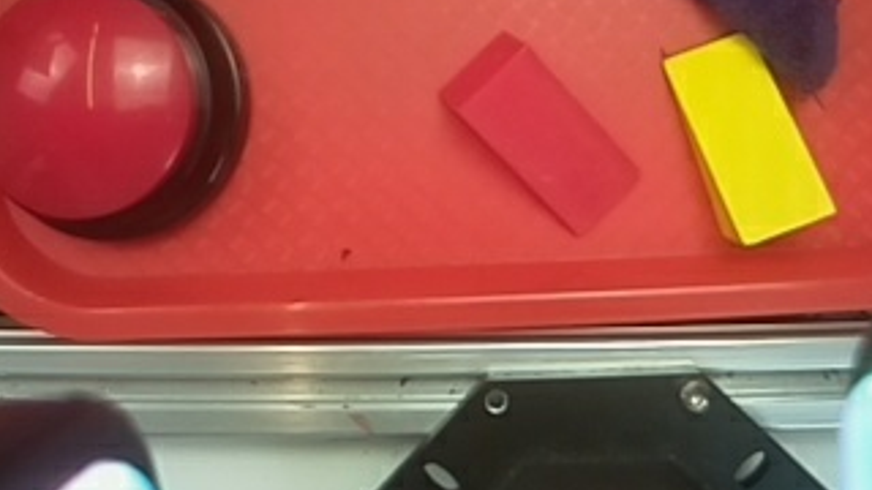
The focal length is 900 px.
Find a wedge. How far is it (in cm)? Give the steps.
Pixel: (540, 134)
Opposite edges: (470, 61), (614, 205)
Size in pixels = √((614 − 470)² + (205 − 61)²) = 204 px
Actual size ≈ 6.5 cm
Depth = focal length × actual size ÷ size in pixels = 900 × 6.5 ÷ 204 = 28.7 cm
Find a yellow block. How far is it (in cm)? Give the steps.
Pixel: (745, 140)
Opposite edges: (712, 43), (784, 234)
Size in pixels = √((784 − 712)² + (234 − 43)²) = 204 px
Actual size ≈ 6.4 cm
Depth = focal length × actual size ÷ size in pixels = 900 × 6.4 ÷ 204 = 28.2 cm
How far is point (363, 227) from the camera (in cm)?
29.2
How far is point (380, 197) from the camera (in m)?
0.292
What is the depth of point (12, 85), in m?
0.257
